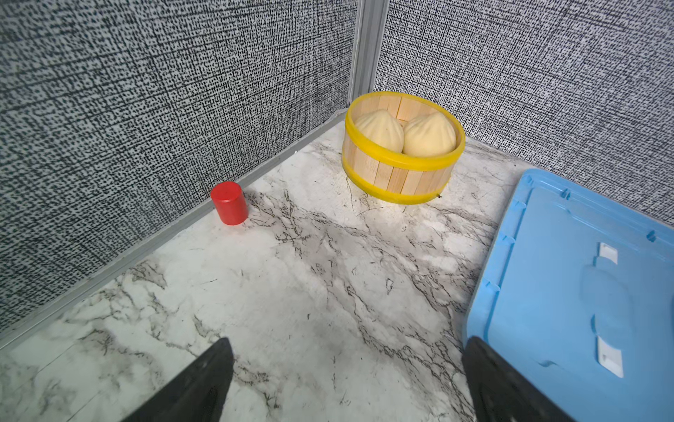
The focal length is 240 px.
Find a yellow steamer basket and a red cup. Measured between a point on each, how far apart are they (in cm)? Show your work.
Yellow steamer basket: pixel (398, 178), depth ≈ 28.5 cm
Red cup: pixel (228, 198), depth ≈ 23.9 cm
Gap across the image ≈ 18.5 cm
Depth gap = 28.5 − 23.9 = 4.6 cm
Straight-line distance = √(gap across the image² + depth gap²) = √(18.5² + 4.6²) = 19.1 cm
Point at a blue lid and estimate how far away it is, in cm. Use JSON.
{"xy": [572, 304], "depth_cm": 24.4}
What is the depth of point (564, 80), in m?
0.370
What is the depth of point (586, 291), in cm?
25.6
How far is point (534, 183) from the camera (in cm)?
35.9
